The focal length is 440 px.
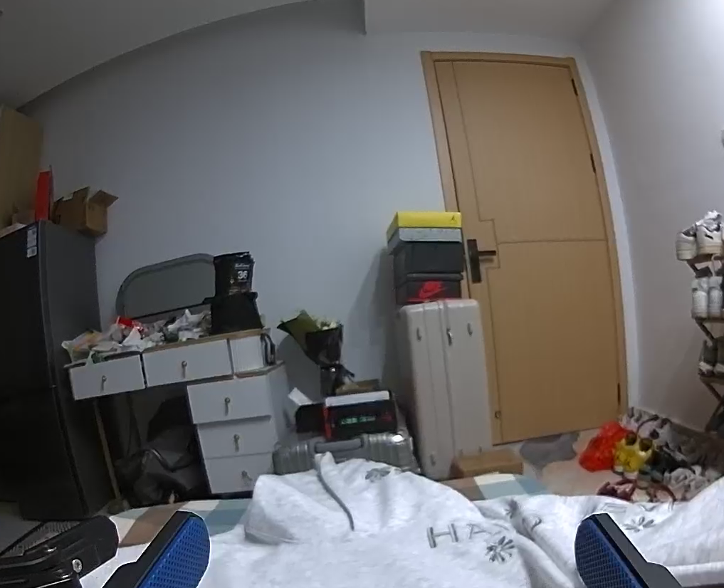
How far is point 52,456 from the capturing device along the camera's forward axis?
1412mm

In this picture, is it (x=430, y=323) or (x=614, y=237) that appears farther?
(x=614, y=237)

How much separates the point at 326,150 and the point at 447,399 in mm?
1258

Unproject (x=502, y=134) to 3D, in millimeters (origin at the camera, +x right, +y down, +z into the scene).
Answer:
(671, -821, 2013)

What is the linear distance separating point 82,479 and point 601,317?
2.52 m

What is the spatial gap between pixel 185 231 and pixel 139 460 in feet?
3.41

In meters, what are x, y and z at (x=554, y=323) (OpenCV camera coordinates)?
(0.918, 0.115, 1.953)

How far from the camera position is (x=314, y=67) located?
6.640ft

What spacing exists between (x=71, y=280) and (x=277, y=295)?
38.88 inches

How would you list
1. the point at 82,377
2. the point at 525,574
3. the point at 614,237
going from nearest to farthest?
the point at 525,574, the point at 82,377, the point at 614,237

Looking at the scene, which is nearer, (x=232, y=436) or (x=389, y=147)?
(x=232, y=436)

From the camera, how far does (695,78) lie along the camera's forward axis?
122.2cm

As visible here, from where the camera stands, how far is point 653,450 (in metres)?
1.22

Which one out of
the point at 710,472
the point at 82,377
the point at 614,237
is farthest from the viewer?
the point at 614,237

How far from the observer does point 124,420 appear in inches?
70.61

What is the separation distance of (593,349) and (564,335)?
18.1 cm

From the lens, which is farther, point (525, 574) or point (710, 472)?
point (710, 472)

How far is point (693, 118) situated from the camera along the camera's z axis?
130.1 centimetres

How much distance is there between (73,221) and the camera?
1.77 metres

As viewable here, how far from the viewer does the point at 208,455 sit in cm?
147.5

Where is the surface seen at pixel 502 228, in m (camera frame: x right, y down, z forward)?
(0.650, -0.328, 1.979)

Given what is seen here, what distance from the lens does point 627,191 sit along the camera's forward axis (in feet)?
6.24

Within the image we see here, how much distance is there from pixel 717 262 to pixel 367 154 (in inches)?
59.65
